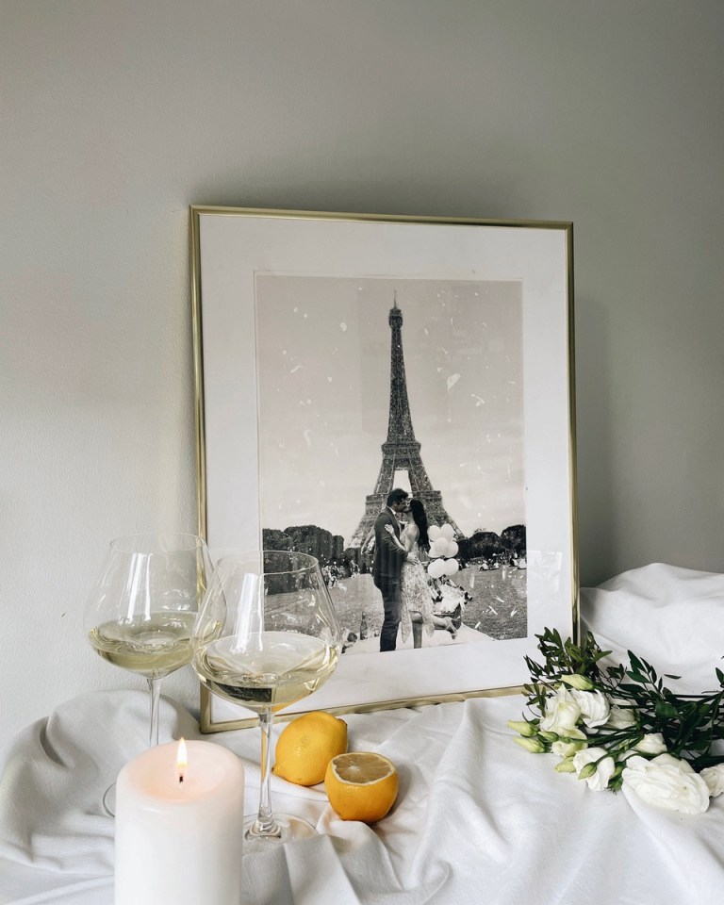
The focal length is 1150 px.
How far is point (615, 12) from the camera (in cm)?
112.7
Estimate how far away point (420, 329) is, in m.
1.020
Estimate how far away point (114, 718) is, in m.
0.946
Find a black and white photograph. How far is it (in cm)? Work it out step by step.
Location: (391, 434)
Opposite edges: (331, 215), (467, 694)
Apparent size = √((467 − 331)² + (694 − 215)²) = 498 px
Physical size ≈ 43.8 cm
Depth = focal length × physical size / apparent size = 1150 × 43.8 / 498 = 101.1 cm
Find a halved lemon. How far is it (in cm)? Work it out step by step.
Location: (361, 785)
Opposite edges: (327, 769), (394, 800)
Apparent size = √((394 − 327)² + (800 − 769)²) = 74 px
Physical size ≈ 5.4 cm
Depth = focal length × physical size / apparent size = 1150 × 5.4 / 74 = 83.9 cm
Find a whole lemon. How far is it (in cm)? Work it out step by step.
Location: (309, 748)
Opposite edges: (282, 778), (336, 717)
Apparent size = √((336 − 282)² + (778 − 717)²) = 81 px
Physical size ≈ 6.2 cm
Depth = focal length × physical size / apparent size = 1150 × 6.2 / 81 = 88.0 cm
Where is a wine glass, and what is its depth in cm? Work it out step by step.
Location: (266, 651)
Opposite edges: (266, 552), (269, 844)
Apparent size = √((269 − 266)² + (844 − 552)²) = 292 px
Physical size ≈ 20.0 cm
Depth = focal length × physical size / apparent size = 1150 × 20.0 / 292 = 78.8 cm
